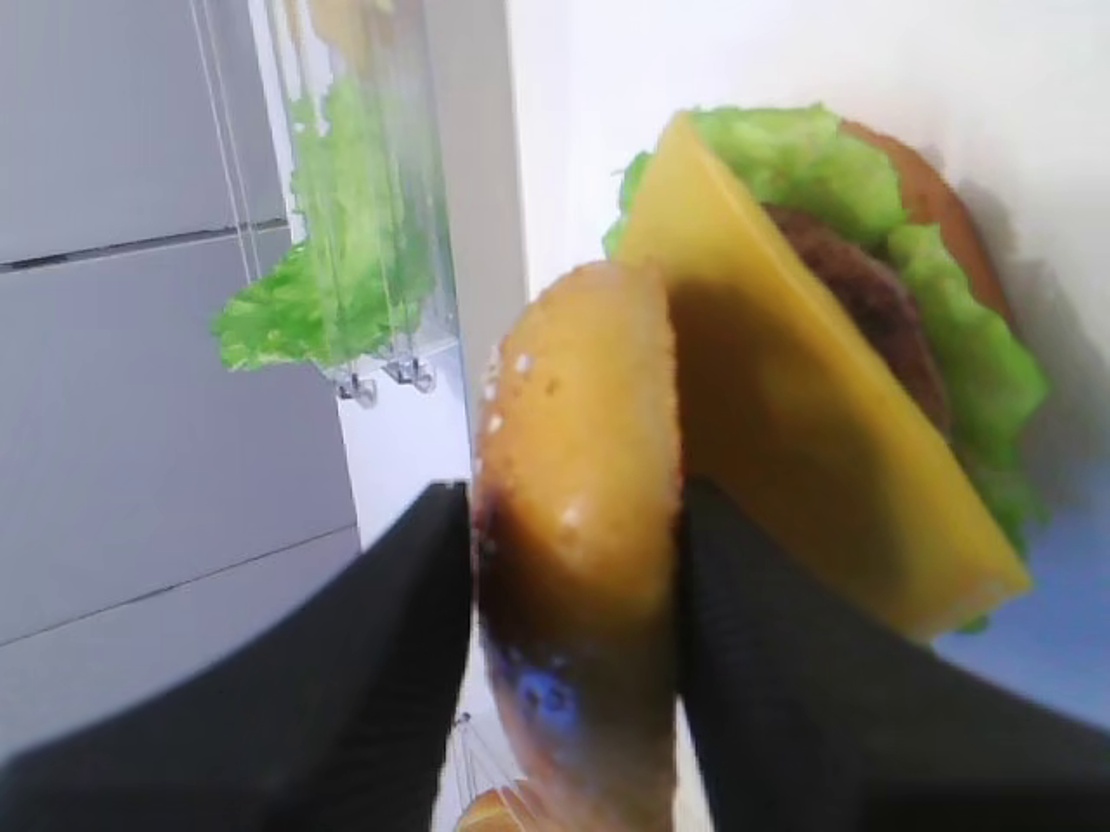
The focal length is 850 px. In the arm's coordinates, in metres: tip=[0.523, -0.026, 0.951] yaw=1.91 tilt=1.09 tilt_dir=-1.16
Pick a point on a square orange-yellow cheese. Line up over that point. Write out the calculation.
Square orange-yellow cheese: pixel (798, 434)
Spot straight below the gripper: (806, 491)
Error right in the picture ≈ -0.003 m
Error up in the picture ≈ 0.010 m
Picture right, in the arm's axes = (cos(yaw), sin(yaw)) = (cos(1.91), sin(1.91)) = (-0.333, 0.943)
Picture up, in the arm's axes = (-sin(yaw), cos(yaw)) = (-0.943, -0.333)
Move = error right × picture right + error up × picture up = -0.003 × (-0.333, 0.943) + 0.010 × (-0.943, -0.333) = (-0.008, -0.006) m
Target = tip + move = (0.523, -0.026) + (-0.008, -0.006) = (0.515, -0.032) m
Length of the move = √((-0.008)² + (-0.006)²) = 0.010 m
Lined up before the move (within 0.02 m)? 0.010 < 0.02, so yes
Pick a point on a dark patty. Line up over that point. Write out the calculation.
Dark patty: pixel (859, 295)
Spot straight below the gripper: (806, 491)
Error right in the picture ≈ -0.005 m (measured parallel to the ground, though from here the point appears right of the landing spot)
Error up in the picture ≈ 0.031 m
Picture right, in the arm's axes = (cos(yaw), sin(yaw)) = (cos(1.91), sin(1.91)) = (-0.333, 0.943)
Picture up, in the arm's axes = (-sin(yaw), cos(yaw)) = (-0.943, -0.333)
Move = error right × picture right + error up × picture up = -0.005 × (-0.333, 0.943) + 0.031 × (-0.943, -0.333) = (-0.028, -0.015) m
Target = tip + move = (0.523, -0.026) + (-0.028, -0.015) = (0.495, -0.041) m
Length of the move = √((-0.028)² + (-0.015)²) = 0.032 m
Lined up before the move (within 0.02 m)? 0.032 ≥ 0.02, so no
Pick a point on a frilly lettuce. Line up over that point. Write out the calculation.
Frilly lettuce: pixel (972, 345)
Spot straight below the gripper: (806, 491)
Error right in the picture ≈ 0.006 m
Error up in the picture ≈ 0.023 m
Picture right, in the arm's axes = (cos(yaw), sin(yaw)) = (cos(1.91), sin(1.91)) = (-0.333, 0.943)
Picture up, in the arm's axes = (-sin(yaw), cos(yaw)) = (-0.943, -0.333)
Move = error right × picture right + error up × picture up = 0.006 × (-0.333, 0.943) + 0.023 × (-0.943, -0.333) = (-0.024, -0.002) m
Target = tip + move = (0.523, -0.026) + (-0.024, -0.002) = (0.499, -0.028) m
Length of the move = √((-0.024)² + (-0.002)²) = 0.024 m
Lined up before the move (within 0.02 m)? 0.024 ≥ 0.02, so no
